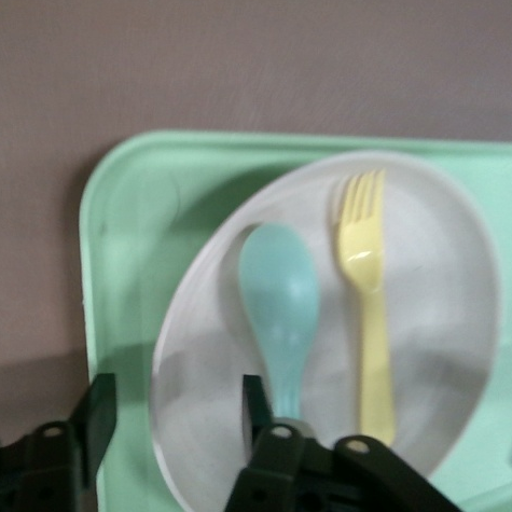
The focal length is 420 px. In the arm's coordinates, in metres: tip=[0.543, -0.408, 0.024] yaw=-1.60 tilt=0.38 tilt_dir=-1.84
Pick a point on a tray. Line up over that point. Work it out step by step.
Tray: at (165, 188)
Where the gripper would land: (172, 407)
Offset right in the picture ≈ 0.002 m
Offset up in the picture ≈ 0.088 m
Picture right, in the arm's axes = (cos(yaw), sin(yaw)) = (cos(-1.60), sin(-1.60)) = (-0.029, -1.000)
Picture up, in the arm's axes = (-sin(yaw), cos(yaw)) = (1.000, -0.029)
Move = offset right × picture right + offset up × picture up = 0.002 × (-0.029, -1.000) + 0.088 × (1.000, -0.029) = (0.088, -0.005) m
Target = tip + move = (0.543, -0.408) + (0.088, -0.005) = (0.631, -0.413) m
Distance to move = √(0.088² + (-0.005)²) = 0.088 m
Lined up before the move (within 0.02 m)? 0.088 ≥ 0.02, so no
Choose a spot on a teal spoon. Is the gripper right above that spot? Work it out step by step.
Teal spoon: at (278, 280)
Where the gripper would land: (172, 407)
Offset right in the picture ≈ 0.046 m
Offset up in the picture ≈ 0.049 m
Picture right, in the arm's axes = (cos(yaw), sin(yaw)) = (cos(-1.60), sin(-1.60)) = (-0.029, -1.000)
Picture up, in the arm's axes = (-sin(yaw), cos(yaw)) = (1.000, -0.029)
Move = offset right × picture right + offset up × picture up = 0.046 × (-0.029, -1.000) + 0.049 × (1.000, -0.029) = (0.048, -0.047) m
Target = tip + move = (0.543, -0.408) + (0.048, -0.047) = (0.591, -0.455) m
Distance to move = √(0.048² + (-0.047)²) = 0.067 m
Lined up (within 0.02 m)? 0.067 ≥ 0.02, so no
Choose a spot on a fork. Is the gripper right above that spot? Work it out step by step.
Fork: at (359, 234)
Where the gripper would land: (172, 407)
Offset right in the picture ≈ 0.089 m
Offset up in the picture ≈ 0.066 m
Picture right, in the arm's axes = (cos(yaw), sin(yaw)) = (cos(-1.60), sin(-1.60)) = (-0.029, -1.000)
Picture up, in the arm's axes = (-sin(yaw), cos(yaw)) = (1.000, -0.029)
Move = offset right × picture right + offset up × picture up = 0.089 × (-0.029, -1.000) + 0.066 × (1.000, -0.029) = (0.063, -0.091) m
Target = tip + move = (0.543, -0.408) + (0.063, -0.091) = (0.606, -0.499) m
Distance to move = √(0.063² + (-0.091)²) = 0.111 m
Lined up (within 0.02 m)? 0.111 ≥ 0.02, so no
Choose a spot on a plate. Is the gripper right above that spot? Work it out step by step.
Plate: at (441, 266)
Where the gripper would land: (172, 407)
Offset right in the picture ≈ 0.143 m
Offset up in the picture ≈ 0.046 m
Picture right, in the arm's axes = (cos(yaw), sin(yaw)) = (cos(-1.60), sin(-1.60)) = (-0.029, -1.000)
Picture up, in the arm's axes = (-sin(yaw), cos(yaw)) = (1.000, -0.029)
Move = offset right × picture right + offset up × picture up = 0.143 × (-0.029, -1.000) + 0.046 × (1.000, -0.029) = (0.042, -0.144) m
Target = tip + move = (0.543, -0.408) + (0.042, -0.144) = (0.585, -0.552) m
Distance to move = √(0.042² + (-0.144)²) = 0.150 m
Lined up (within 0.02 m)? 0.150 ≥ 0.02, so no
